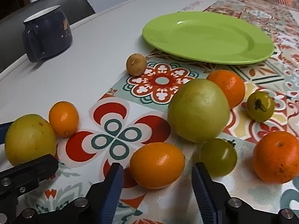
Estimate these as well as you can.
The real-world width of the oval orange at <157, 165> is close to 0.04 m.
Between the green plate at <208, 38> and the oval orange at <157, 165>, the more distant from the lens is the green plate.
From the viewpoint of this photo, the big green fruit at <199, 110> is 0.13 m away.
